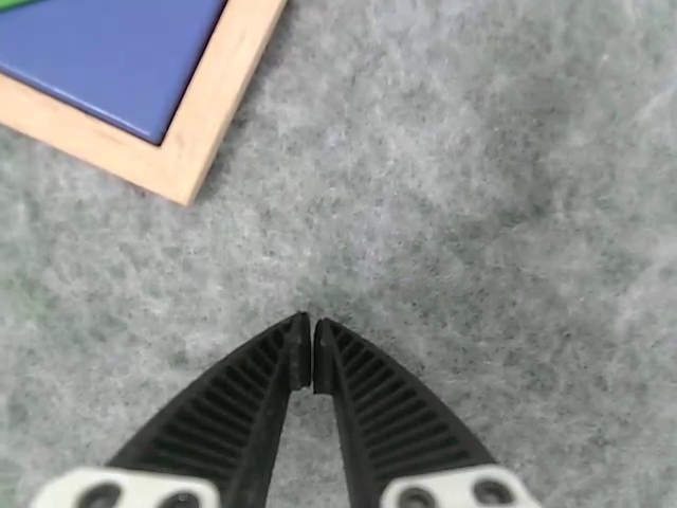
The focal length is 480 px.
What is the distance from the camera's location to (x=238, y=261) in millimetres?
125

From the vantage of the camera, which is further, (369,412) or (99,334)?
(99,334)

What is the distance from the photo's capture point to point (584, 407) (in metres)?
0.143

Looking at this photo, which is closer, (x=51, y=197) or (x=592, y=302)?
(x=51, y=197)

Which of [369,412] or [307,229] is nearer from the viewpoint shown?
[369,412]

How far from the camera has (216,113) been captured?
0.371ft

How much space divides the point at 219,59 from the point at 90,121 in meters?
0.033

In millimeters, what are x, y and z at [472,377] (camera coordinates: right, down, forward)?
(39, 36, 137)

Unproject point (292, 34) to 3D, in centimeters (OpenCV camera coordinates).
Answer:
(-1.0, -5.4, 12.2)

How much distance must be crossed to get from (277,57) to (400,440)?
9.4cm

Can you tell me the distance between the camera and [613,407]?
0.144 m

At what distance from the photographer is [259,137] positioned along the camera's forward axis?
12.3 centimetres

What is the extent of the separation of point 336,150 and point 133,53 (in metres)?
0.053

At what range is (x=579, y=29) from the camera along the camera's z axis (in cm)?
13.2

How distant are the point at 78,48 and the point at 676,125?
0.525 ft

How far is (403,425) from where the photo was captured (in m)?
0.090

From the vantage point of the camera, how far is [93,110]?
110mm
